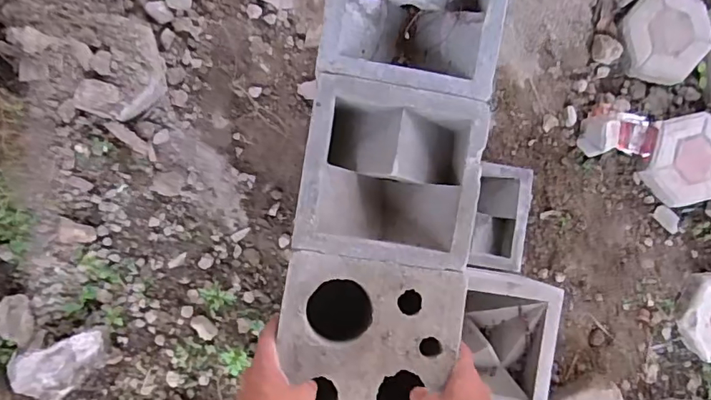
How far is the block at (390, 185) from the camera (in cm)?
61.5
